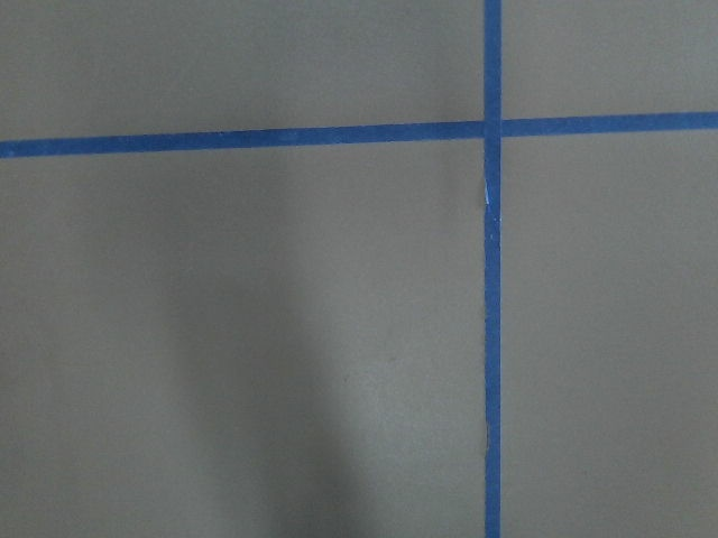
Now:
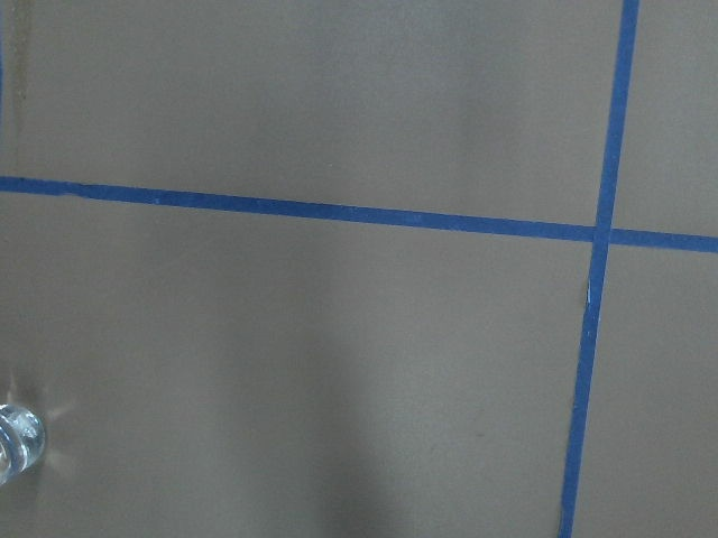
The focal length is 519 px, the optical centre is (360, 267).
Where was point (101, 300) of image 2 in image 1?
out of view
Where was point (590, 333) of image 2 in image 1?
[493, 236]
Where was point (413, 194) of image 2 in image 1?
[284, 109]
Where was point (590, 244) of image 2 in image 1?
[482, 141]
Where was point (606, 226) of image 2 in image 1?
[496, 119]
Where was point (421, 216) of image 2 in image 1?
[296, 133]
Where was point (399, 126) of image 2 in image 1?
[258, 35]
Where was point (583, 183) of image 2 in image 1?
[465, 74]
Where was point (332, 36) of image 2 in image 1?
out of view
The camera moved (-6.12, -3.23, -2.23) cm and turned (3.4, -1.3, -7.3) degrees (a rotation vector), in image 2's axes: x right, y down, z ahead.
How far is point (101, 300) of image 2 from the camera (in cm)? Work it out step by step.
In image 1: out of view, so can't triangulate
Depth by eye ~ 34.7 cm
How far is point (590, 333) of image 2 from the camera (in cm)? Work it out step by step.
In image 1: (493, 236)
Lens distortion: small
With the camera's turn undone = (493, 236) rotated by (-3.4, 1.3, 7.3) degrees = (506, 285)
Disparity in x = 506 - 590 = -84 px
Pixels from centre = 506 - 360 = 146 px
Depth = (focal length * move right - pixels from centre * move ahead) / disparity = (519 * (-6.12) - 146 * (-2.23)) / (-84) = (-3176.28 - (-325.58)) / (-84) = -2850.7 / (-84) = 33.9 cm
